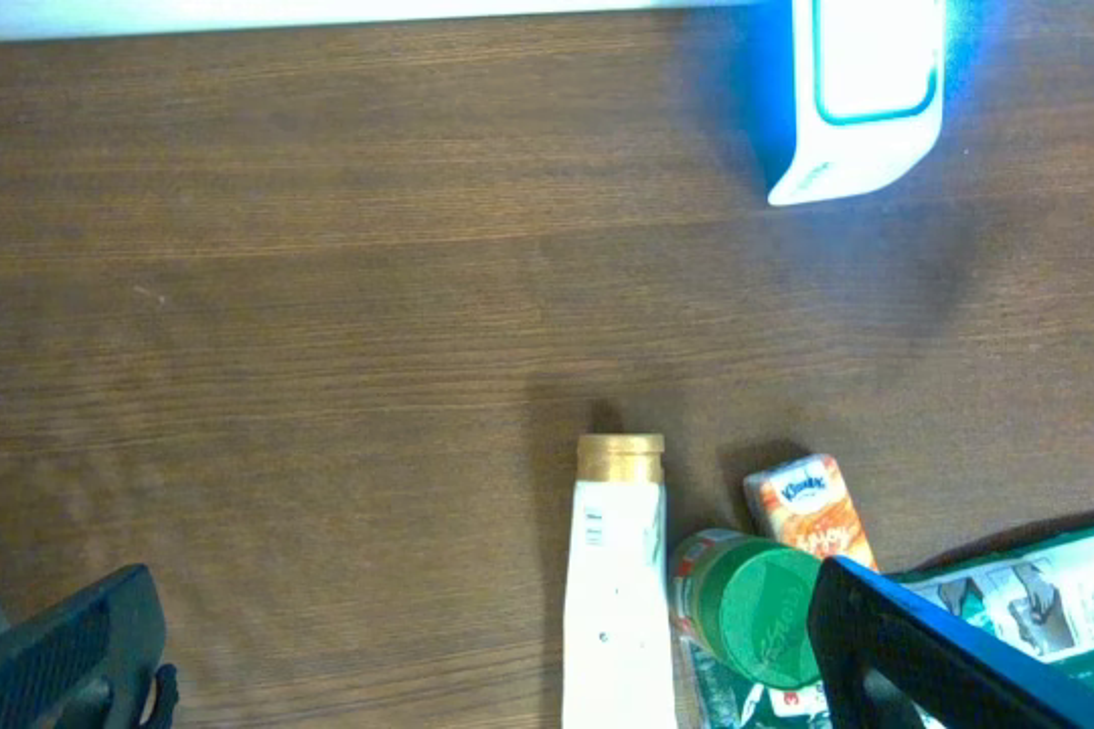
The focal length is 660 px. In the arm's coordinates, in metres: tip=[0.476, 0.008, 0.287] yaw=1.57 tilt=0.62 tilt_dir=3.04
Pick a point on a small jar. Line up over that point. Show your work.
Small jar: pixel (742, 578)
Spot straight below the gripper: (454, 502)
Error right in the picture: about 0.135 m
Error up in the picture: about -0.031 m
Picture right, in the arm's axes = (cos(yaw), sin(yaw)) = (cos(1.57), sin(1.57)) = (0.001, 1.000)
Picture up, in the arm's axes = (-sin(yaw), cos(yaw)) = (-1.000, 0.001)
Move = error right * picture right + error up * picture up = 0.135 * (0.001, 1.000) + (-0.031) * (-1.000, 0.001) = (0.031, 0.135) m
New position = tip + move = (0.476, 0.008) + (0.031, 0.135) = (0.507, 0.143) m
Distance to move = sqrt(0.031^2 + 0.135^2) = 0.139 m
Lined up before moving (within 0.02 m)? 0.139 >= 0.02, so no
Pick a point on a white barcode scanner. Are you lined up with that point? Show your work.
White barcode scanner: pixel (860, 71)
Spot straight below the gripper: (454, 502)
Error right in the picture: about 0.220 m
Error up in the picture: about 0.237 m
Picture right, in the arm's axes = (cos(yaw), sin(yaw)) = (cos(1.57), sin(1.57)) = (0.001, 1.000)
Picture up, in the arm's axes = (-sin(yaw), cos(yaw)) = (-1.000, 0.001)
Move = error right * picture right + error up * picture up = 0.220 * (0.001, 1.000) + 0.237 * (-1.000, 0.001) = (-0.237, 0.220) m
New position = tip + move = (0.476, 0.008) + (-0.237, 0.220) = (0.239, 0.228) m
Distance to move = sqrt((-0.237)^2 + 0.220^2) = 0.323 m
Lined up (within 0.02 m)? 0.323 >= 0.02, so no
